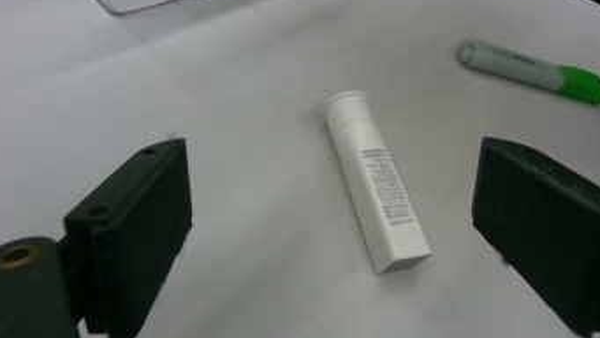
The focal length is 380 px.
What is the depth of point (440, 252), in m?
0.182
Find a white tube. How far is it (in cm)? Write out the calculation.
Pixel: (375, 182)
Edge pixels: (349, 188), (397, 172)
Apparent span = sqrt((397 - 349)^2 + (188 - 172)^2) = 51 px
Physical span: about 2.4 cm
Depth = focal length * physical span / apparent span = 380 * 2.4 / 51 = 17.9 cm
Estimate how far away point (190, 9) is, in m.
0.256
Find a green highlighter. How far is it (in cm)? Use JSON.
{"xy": [537, 71], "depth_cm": 28.8}
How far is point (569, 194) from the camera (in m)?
0.071
